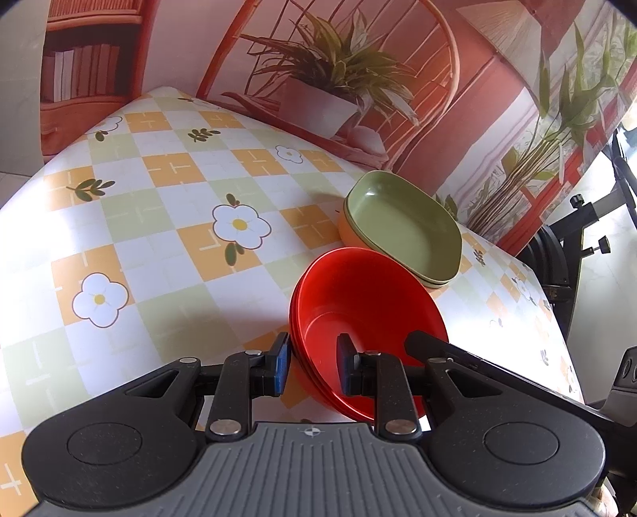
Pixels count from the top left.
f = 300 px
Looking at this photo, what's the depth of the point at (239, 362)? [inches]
Around 3.7 inches.

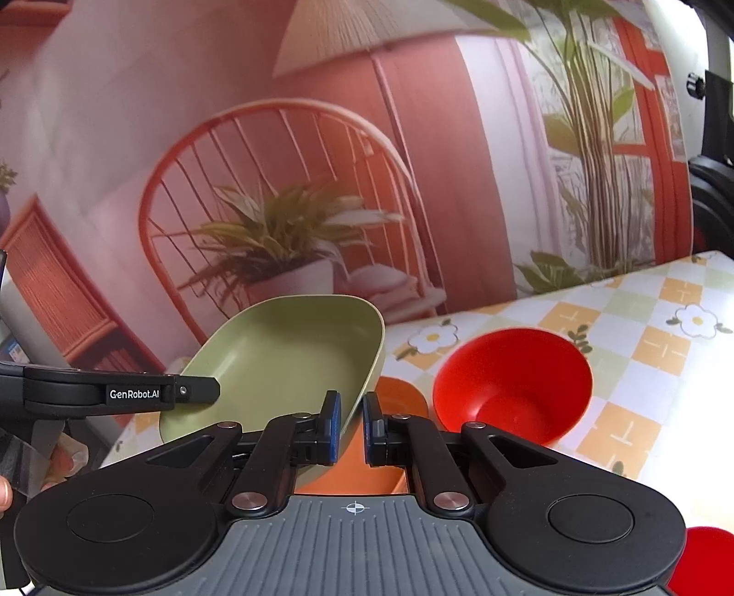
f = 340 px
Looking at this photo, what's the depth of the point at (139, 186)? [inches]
Around 15.4 inches.

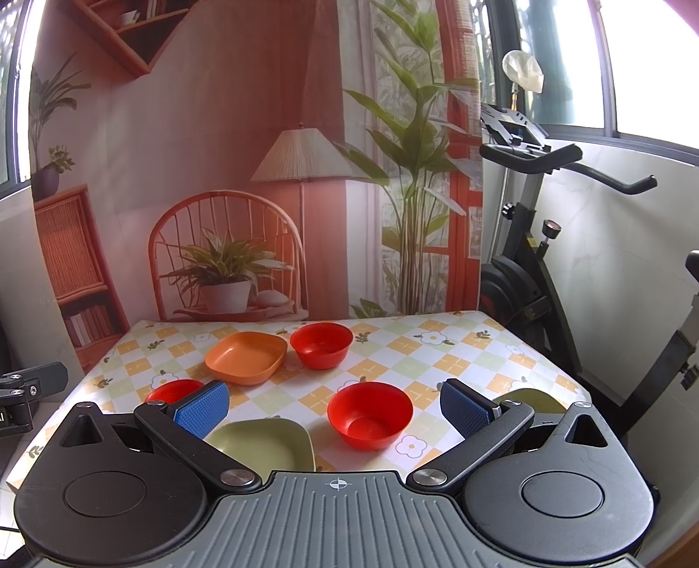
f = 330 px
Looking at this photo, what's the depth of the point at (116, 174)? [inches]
Around 24.6 inches.

